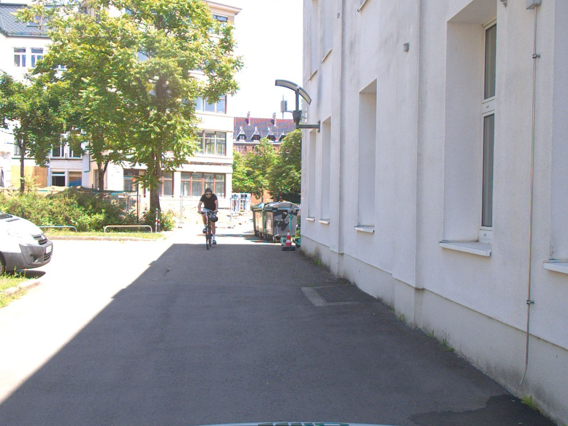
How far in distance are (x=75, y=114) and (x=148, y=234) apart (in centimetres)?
837

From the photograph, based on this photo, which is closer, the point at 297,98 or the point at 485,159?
the point at 485,159

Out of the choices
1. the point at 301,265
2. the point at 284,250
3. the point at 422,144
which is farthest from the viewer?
the point at 284,250

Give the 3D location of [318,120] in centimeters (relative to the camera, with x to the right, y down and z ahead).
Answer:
(85, -222, 1434)

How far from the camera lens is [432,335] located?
6.40 meters

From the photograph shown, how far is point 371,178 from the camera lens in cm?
1009

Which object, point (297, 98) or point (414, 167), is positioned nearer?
point (414, 167)

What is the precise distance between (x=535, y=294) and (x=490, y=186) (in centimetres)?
195

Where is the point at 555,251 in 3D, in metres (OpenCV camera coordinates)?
(1.96, 0.27, 4.19)

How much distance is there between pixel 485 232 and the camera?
6.18 meters

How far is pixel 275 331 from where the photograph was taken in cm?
682

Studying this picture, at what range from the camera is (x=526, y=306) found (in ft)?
14.9

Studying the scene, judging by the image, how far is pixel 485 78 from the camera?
6168mm

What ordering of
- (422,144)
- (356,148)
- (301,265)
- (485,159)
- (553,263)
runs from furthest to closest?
(301,265)
(356,148)
(422,144)
(485,159)
(553,263)

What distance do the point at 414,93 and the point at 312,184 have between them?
898 cm

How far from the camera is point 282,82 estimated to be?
14134mm

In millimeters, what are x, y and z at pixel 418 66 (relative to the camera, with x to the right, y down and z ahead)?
(1585, -1647, 6812)

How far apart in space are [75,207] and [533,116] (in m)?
24.8

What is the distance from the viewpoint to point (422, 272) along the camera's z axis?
267 inches

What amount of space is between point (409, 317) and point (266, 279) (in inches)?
176

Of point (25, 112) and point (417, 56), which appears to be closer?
point (417, 56)

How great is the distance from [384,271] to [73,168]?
54.9m

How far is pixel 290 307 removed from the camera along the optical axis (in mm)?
8240
